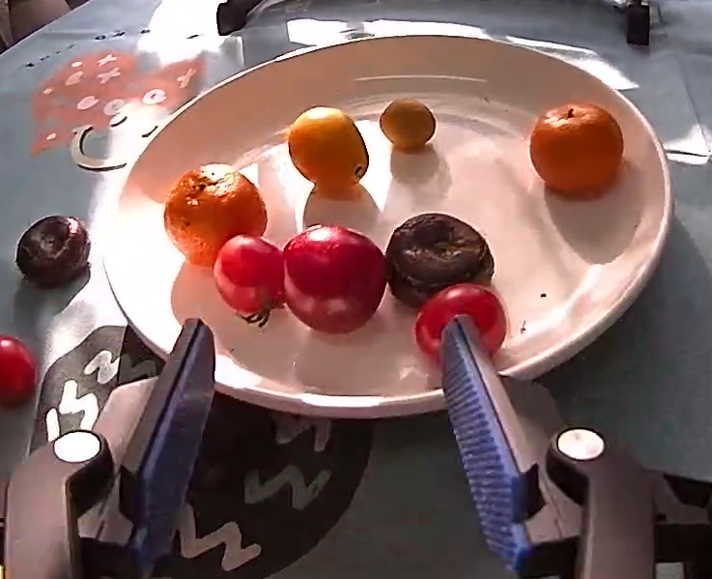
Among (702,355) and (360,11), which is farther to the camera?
(360,11)

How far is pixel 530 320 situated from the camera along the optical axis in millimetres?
219

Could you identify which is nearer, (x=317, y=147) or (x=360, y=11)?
(x=317, y=147)

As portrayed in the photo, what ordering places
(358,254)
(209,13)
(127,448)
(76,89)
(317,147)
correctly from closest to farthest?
(127,448)
(358,254)
(317,147)
(76,89)
(209,13)

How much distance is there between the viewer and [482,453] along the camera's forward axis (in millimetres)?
91

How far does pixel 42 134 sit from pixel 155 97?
0.09m

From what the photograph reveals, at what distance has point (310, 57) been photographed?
1.132ft

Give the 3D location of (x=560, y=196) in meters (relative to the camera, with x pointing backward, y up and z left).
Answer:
(-0.264, 0.041, -0.096)

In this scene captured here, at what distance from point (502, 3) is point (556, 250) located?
27.4 cm

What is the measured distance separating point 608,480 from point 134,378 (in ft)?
0.68

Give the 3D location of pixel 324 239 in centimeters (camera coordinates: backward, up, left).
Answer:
(-21.3, 1.8, 1.1)

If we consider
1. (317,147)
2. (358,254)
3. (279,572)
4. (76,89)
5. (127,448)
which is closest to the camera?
(127,448)

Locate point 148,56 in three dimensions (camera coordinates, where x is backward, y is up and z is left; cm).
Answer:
(-44.2, 18.8, 17.2)

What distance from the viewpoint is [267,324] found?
0.24 metres

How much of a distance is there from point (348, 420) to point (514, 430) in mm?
129

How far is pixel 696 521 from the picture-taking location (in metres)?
0.07

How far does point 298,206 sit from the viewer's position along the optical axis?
0.945 ft

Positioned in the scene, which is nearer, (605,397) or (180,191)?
(605,397)

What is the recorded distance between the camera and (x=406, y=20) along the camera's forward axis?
0.41 meters

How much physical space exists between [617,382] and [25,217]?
331 mm

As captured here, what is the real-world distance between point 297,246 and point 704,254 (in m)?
0.17

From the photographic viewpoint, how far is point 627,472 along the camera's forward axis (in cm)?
7.5

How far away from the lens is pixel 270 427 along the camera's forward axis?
8.53 inches
